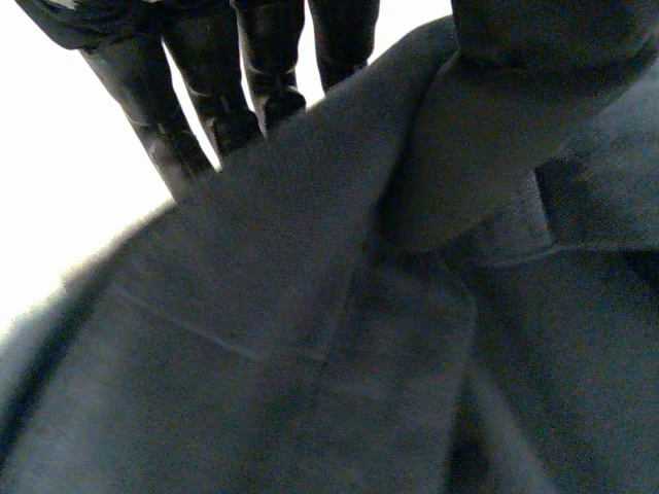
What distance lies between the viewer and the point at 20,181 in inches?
20.89

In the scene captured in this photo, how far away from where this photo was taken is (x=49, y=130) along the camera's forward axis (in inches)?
21.71

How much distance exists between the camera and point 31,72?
21.49 inches

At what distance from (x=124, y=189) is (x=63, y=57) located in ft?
0.666

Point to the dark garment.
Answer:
(360, 341)

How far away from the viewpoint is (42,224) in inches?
21.25

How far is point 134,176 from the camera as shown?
60.5 centimetres

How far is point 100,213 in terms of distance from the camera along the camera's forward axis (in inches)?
22.63

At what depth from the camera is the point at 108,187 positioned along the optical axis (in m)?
0.584

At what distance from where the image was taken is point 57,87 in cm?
56.0

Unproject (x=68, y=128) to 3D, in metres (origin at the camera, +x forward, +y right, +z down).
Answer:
(0.562, -0.368, -0.172)

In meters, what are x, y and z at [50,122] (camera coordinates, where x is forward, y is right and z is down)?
(0.551, -0.385, -0.176)
